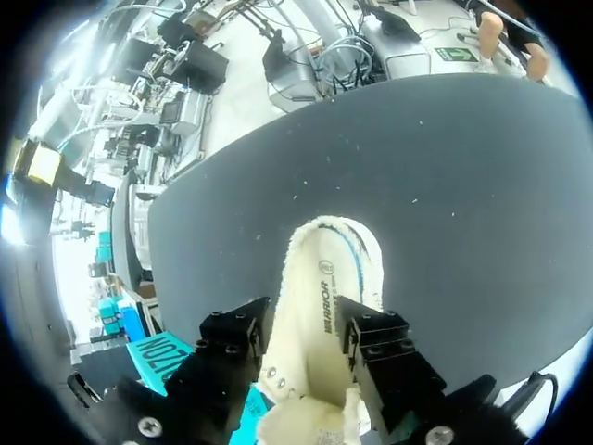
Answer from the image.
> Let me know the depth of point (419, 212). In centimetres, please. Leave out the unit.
15
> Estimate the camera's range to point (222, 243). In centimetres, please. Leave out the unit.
29
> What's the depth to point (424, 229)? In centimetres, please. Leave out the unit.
15
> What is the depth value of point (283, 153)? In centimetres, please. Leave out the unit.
24
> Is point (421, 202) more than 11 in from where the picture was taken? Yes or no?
no
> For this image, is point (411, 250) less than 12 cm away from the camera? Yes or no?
no
